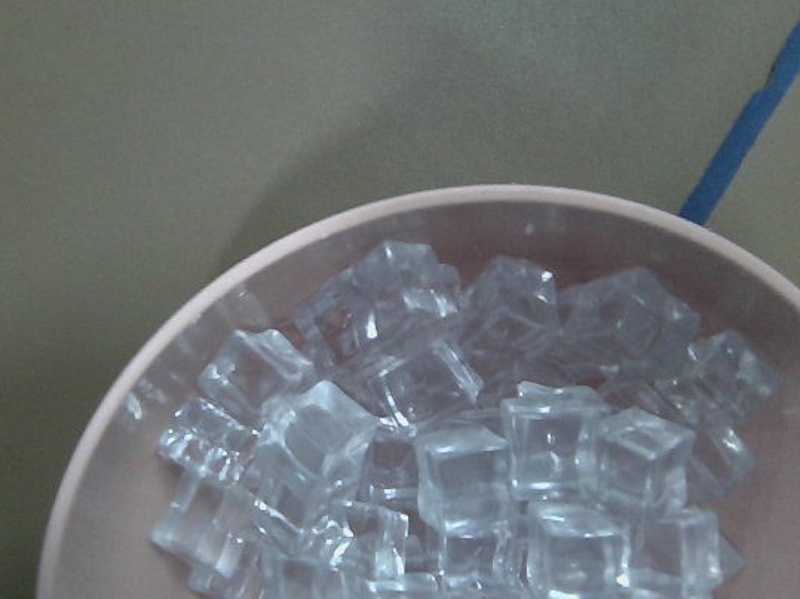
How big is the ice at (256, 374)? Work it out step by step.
True size ≈ 2.6 cm
Edges: (224, 408), (288, 341)
Size in pixels = sqrt((288 - 224)^2 + (408 - 341)^2) = 93 px
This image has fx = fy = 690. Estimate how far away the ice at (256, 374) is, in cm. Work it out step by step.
Depth = focal length * true size / size in pixels = 690 * 2.6 / 93 = 19.3 cm
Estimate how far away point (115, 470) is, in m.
0.17
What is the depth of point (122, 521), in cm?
18.1
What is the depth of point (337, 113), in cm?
23.6
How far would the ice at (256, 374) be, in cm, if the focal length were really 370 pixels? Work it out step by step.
Depth = focal length * true size / size in pixels = 370 * 2.6 / 93 = 10.3 cm
